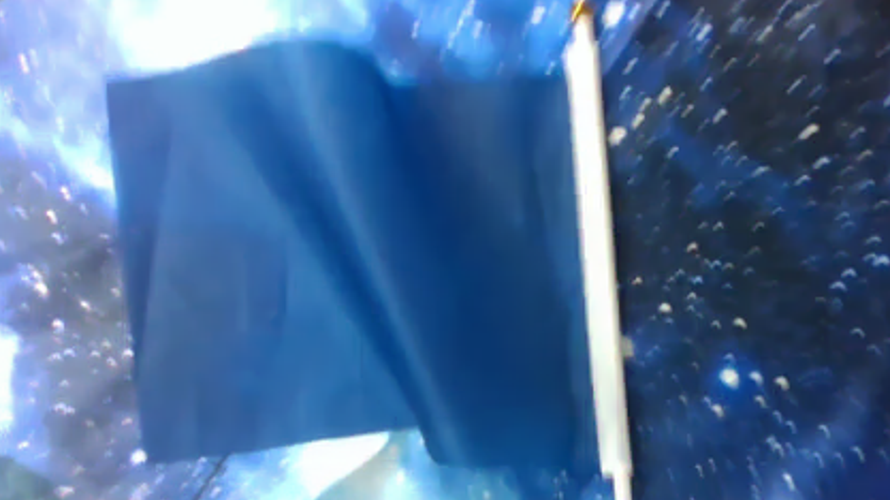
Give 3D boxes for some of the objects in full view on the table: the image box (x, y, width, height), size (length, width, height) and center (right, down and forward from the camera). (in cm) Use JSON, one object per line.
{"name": "blue flag", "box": [107, 41, 488, 427], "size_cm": [16.0, 13.9, 2.8], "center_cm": [-3.6, 0.3, 32.6]}

